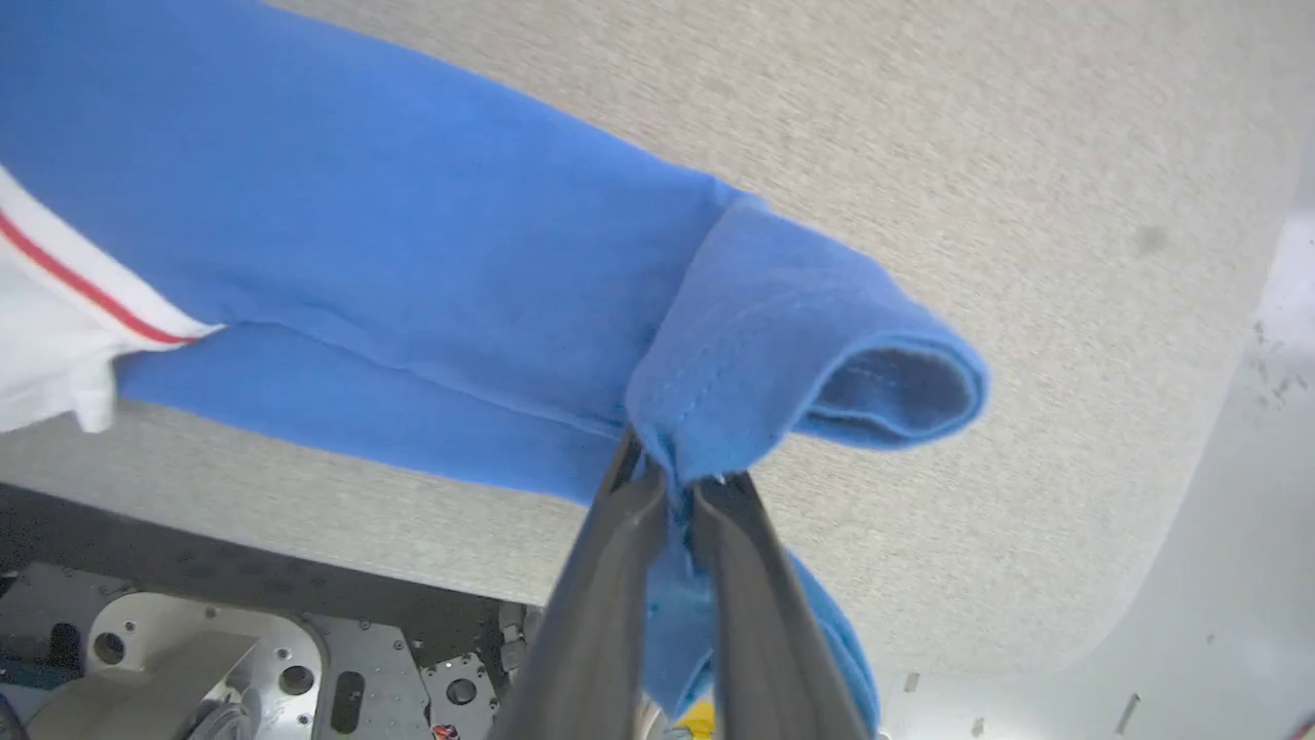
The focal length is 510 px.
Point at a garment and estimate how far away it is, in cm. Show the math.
Position in the image: (490, 289)
Opposite edges: (419, 468), (522, 96)
Size in the image = √((522 - 419)² + (468 - 96)²) = 386 px
Real size ≈ 13.1 cm
Depth = focal length · real size / size in the image = 510 · 13.1 / 386 = 17.3 cm
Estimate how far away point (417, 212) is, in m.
0.162
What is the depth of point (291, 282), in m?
0.160
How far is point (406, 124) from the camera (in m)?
0.154
